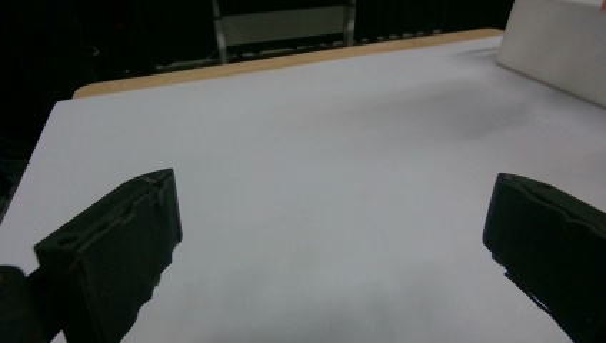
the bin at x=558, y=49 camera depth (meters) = 0.367
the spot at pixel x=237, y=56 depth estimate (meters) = 1.987
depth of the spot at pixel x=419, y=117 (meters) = 0.327
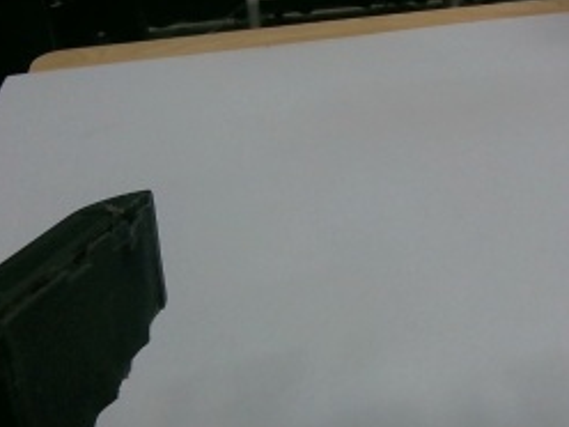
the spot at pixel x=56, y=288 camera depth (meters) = 0.067
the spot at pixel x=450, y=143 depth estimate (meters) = 0.293
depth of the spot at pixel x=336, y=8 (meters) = 1.970
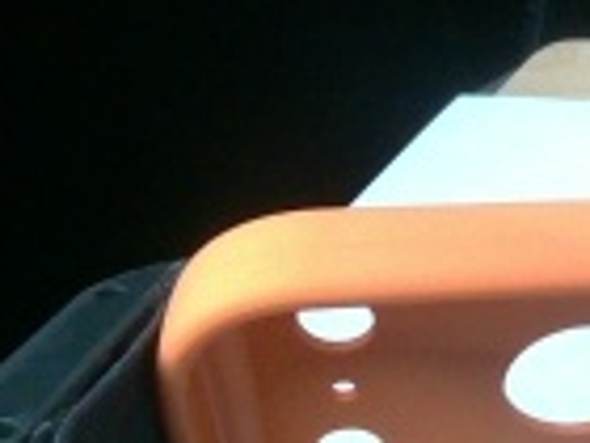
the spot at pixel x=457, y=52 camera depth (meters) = 1.490
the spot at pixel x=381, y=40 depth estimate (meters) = 1.390
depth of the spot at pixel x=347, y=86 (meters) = 1.362
